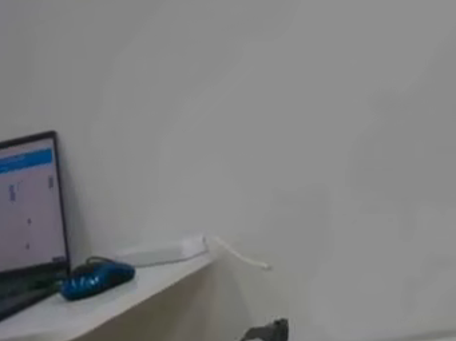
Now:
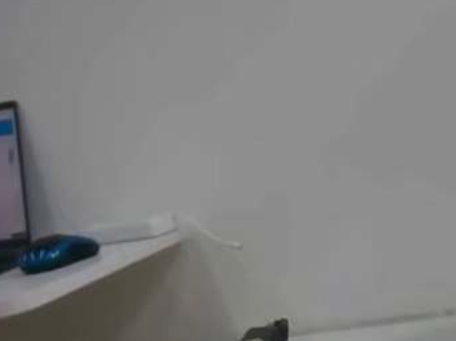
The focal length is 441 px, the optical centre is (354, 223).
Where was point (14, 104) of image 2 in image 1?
[53, 135]
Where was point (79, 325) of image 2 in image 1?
out of view
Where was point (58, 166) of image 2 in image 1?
[94, 192]
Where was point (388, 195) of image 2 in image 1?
[414, 213]
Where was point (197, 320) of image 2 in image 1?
[228, 339]
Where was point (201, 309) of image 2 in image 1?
[231, 328]
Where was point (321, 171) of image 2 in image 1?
[347, 191]
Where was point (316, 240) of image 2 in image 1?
[343, 258]
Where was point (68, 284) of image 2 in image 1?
[108, 311]
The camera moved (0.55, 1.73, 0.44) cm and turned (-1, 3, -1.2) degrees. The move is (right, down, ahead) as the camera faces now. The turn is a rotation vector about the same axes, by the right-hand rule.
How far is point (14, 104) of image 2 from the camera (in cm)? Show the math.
Same point in image 1: (53, 135)
Lens distortion: too large to triangulate
Depth: about 70.3 cm
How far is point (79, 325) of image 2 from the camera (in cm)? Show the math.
Same point in image 1: out of view, so can't triangulate
Depth: about 76.9 cm
